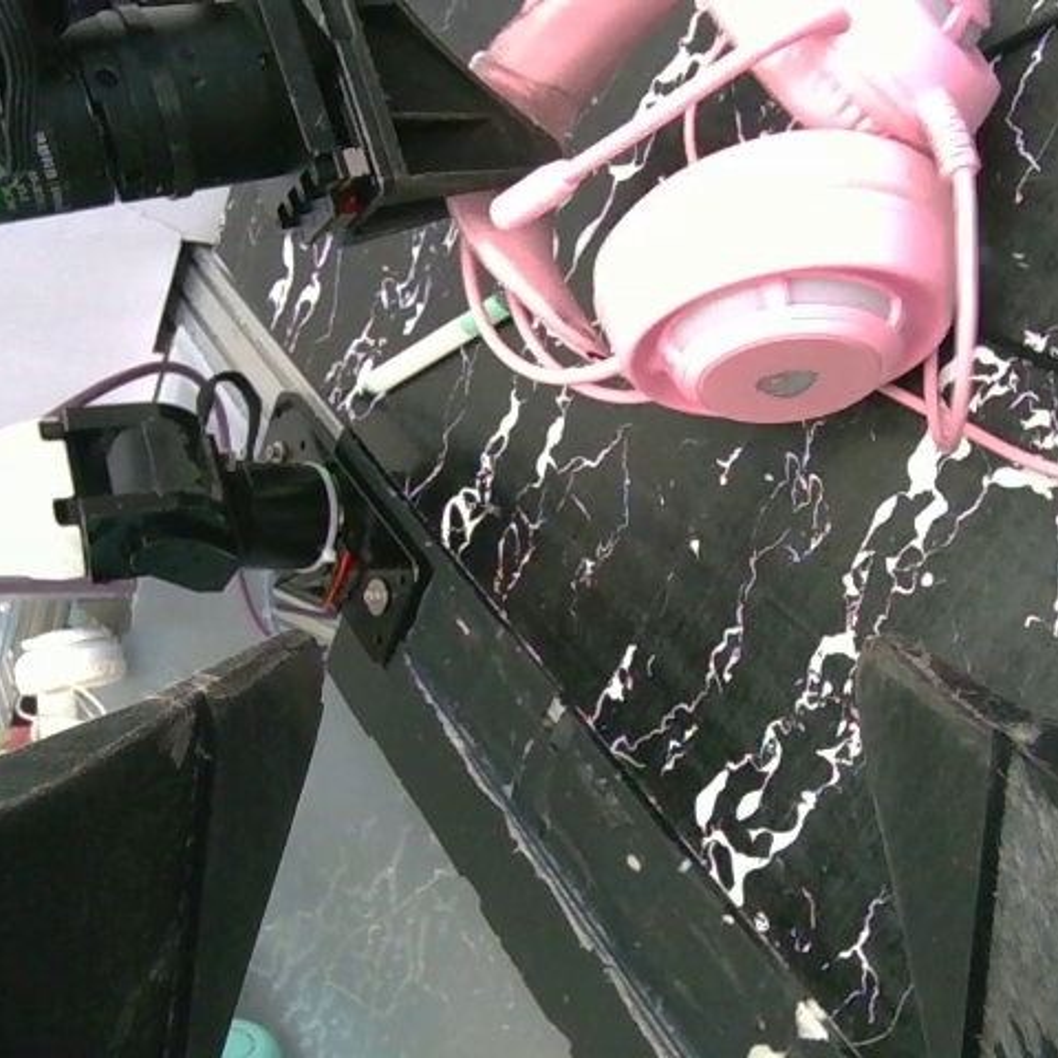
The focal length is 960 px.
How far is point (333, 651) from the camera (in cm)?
57.2
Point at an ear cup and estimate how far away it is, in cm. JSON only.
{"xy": [772, 265], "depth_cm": 23.3}
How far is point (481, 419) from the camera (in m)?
0.474
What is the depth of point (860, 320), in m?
0.249
